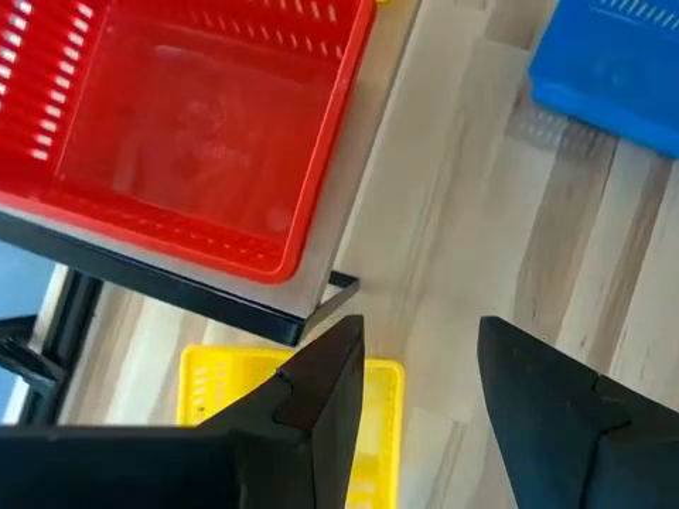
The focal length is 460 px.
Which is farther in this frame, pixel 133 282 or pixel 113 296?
pixel 113 296

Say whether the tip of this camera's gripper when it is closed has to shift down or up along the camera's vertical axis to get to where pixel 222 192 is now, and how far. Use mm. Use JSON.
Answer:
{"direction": "up", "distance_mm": 50}

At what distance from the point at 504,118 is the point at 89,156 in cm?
28.6

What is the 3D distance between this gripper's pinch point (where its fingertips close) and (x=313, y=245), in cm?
12.1

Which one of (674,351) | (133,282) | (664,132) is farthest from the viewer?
(674,351)

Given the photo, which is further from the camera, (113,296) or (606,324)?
(113,296)

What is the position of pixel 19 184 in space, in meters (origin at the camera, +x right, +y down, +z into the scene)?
(-0.130, -0.029, 0.201)

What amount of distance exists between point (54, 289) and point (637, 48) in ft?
1.66

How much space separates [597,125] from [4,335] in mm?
494

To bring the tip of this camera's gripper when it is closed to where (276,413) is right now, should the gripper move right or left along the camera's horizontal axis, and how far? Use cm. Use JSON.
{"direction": "left", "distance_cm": 3.0}

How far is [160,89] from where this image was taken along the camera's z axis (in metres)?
0.24

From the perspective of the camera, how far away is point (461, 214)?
35.7 centimetres

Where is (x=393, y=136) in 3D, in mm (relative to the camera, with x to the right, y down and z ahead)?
(45, -95, 368)

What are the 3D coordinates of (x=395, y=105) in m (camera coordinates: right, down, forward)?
(0.046, -0.121, 0.369)

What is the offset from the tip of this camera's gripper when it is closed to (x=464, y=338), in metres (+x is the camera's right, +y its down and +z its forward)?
(0.077, 0.046, 0.244)

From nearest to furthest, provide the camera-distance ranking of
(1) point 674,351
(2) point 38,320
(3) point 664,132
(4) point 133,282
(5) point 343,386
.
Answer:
(5) point 343,386 → (4) point 133,282 → (3) point 664,132 → (1) point 674,351 → (2) point 38,320

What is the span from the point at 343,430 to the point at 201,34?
8.77 inches

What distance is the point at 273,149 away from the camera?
0.758 feet

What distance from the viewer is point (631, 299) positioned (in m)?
0.33

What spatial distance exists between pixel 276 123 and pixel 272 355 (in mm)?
196

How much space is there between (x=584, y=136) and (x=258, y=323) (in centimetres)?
29.8

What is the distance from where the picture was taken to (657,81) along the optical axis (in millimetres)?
335

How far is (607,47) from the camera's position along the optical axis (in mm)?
343

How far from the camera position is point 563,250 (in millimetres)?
342

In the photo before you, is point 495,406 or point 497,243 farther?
point 497,243

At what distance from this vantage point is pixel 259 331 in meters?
0.19

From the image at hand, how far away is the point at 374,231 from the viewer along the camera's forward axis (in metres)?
0.37
